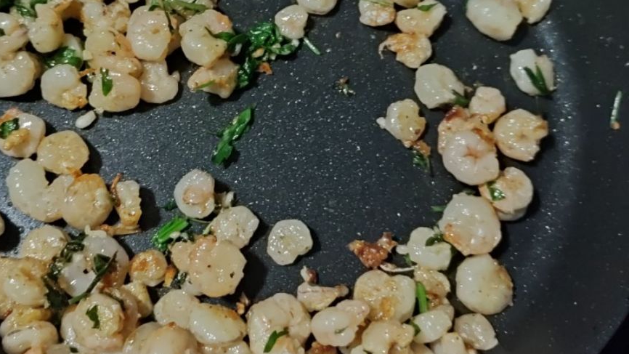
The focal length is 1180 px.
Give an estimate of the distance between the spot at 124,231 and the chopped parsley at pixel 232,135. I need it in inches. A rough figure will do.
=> approximately 2 inches
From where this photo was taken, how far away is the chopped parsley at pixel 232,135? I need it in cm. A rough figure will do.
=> approximately 45 centimeters
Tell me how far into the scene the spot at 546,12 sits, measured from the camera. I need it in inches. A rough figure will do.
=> approximately 19 inches
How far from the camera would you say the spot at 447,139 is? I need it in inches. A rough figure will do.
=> approximately 18 inches
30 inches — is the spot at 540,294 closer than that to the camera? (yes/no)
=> yes
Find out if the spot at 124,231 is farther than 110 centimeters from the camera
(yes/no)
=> no
